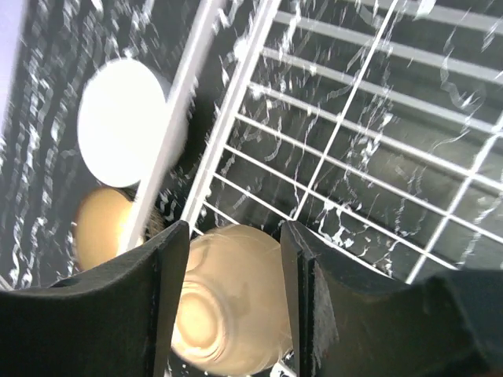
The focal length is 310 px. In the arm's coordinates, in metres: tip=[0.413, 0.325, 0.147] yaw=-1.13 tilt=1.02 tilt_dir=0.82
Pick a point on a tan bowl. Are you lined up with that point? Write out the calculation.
Tan bowl: at (233, 236)
Spot straight below the gripper: (318, 214)
Error right in the picture ~ -0.040 m
Error up in the picture ~ -0.013 m
Picture right, in the arm's axes = (cos(yaw), sin(yaw)) = (cos(-1.13), sin(-1.13)) = (0.427, -0.904)
Picture up, in the arm's axes = (-sin(yaw), cos(yaw)) = (0.904, 0.427)
Move = error right * picture right + error up * picture up = -0.040 * (0.427, -0.904) + (-0.013) * (0.904, 0.427) = (-0.029, 0.031) m
Target = tip + move = (0.413, 0.325) + (-0.029, 0.031) = (0.384, 0.356) m
Length of the move = sqrt((-0.029)**2 + 0.031**2) = 0.042 m
Lined up (within 0.02 m)? 0.042 >= 0.02, so no
